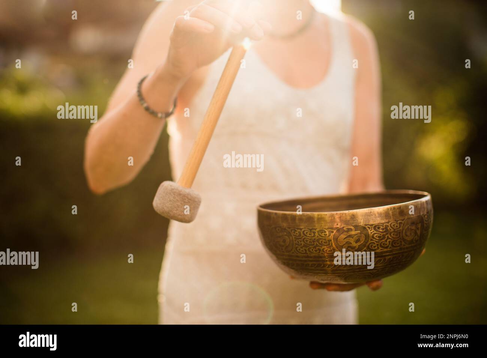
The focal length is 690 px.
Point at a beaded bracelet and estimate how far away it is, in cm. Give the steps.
Pixel: (147, 105)
Edges: (136, 88), (168, 116)
Span in pixels = √((168 - 136)² + (116 - 88)²) = 43 px
True span ≈ 5.7 cm
Depth = focal length × true span / span in pixels = 690 × 5.7 / 43 = 91.5 cm
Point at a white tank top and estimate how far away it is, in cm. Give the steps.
Pixel: (235, 194)
Edges: (215, 321), (329, 16)
Span in pixels = √((329 - 215)² + (321 - 16)²) = 326 px
True span ≈ 51.3 cm
Depth = focal length × true span / span in pixels = 690 × 51.3 / 326 = 108.6 cm
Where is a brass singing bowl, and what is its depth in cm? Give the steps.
Pixel: (346, 233)
Edges: (261, 239), (431, 226)
Span in pixels = √((431 - 261)² + (239 - 226)²) = 170 px
True span ≈ 21.2 cm
Depth = focal length × true span / span in pixels = 690 × 21.2 / 170 = 86.0 cm
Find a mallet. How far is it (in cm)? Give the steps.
Pixel: (181, 190)
Edges: (170, 218), (246, 38)
Span in pixels = √((246 - 170)² + (218 - 38)²) = 195 px
True span ≈ 23.7 cm
Depth = focal length × true span / span in pixels = 690 × 23.7 / 195 = 83.9 cm
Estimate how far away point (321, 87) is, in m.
1.108
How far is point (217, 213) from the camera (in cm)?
107.9
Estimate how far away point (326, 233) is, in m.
0.841
